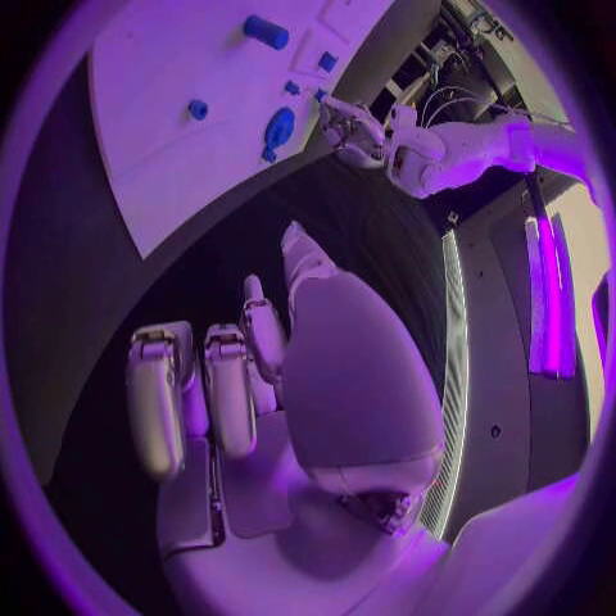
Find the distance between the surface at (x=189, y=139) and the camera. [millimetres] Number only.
120
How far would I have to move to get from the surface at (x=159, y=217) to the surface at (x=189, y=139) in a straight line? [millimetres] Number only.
82
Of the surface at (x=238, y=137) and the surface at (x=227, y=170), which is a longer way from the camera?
surface at (x=227, y=170)
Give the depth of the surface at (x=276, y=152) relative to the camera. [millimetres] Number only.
283
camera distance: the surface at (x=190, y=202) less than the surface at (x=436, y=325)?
Yes.
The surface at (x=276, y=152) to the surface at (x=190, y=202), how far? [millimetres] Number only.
188
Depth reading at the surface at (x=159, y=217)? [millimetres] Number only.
153
